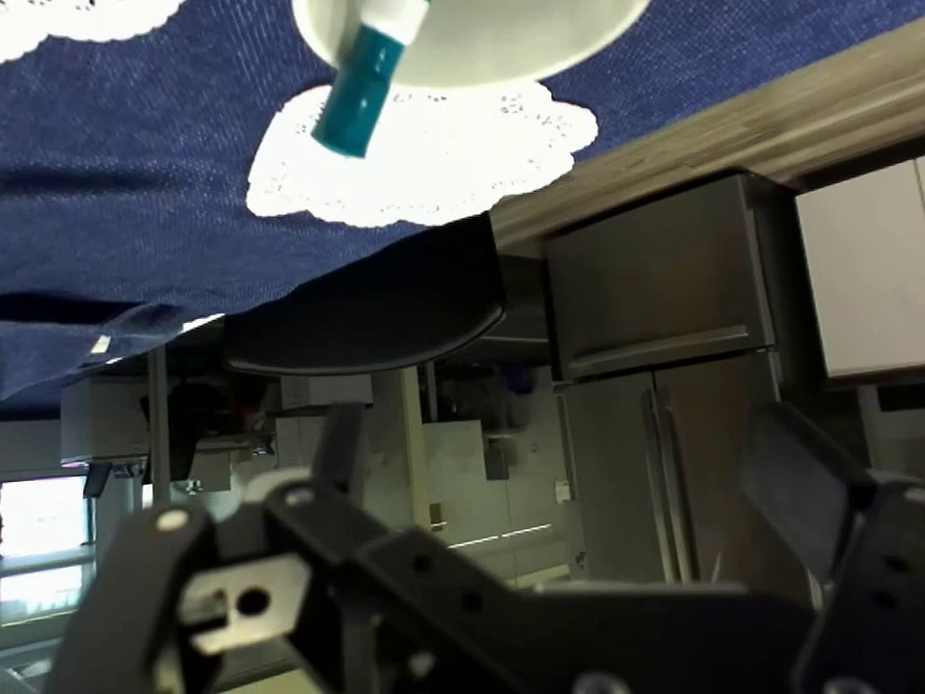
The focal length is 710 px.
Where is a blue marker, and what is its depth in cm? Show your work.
Location: (352, 119)
Endpoints: (344, 59), (391, 80)
Span in the image = √((391 − 344)² + (80 − 59)²) = 51 px
Physical span ≈ 1.5 cm
Distance = focal length × physical span / span in the image = 710 × 1.5 / 51 = 20.9 cm
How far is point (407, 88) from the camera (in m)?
0.235
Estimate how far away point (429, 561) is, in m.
0.092
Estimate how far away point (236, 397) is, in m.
6.324
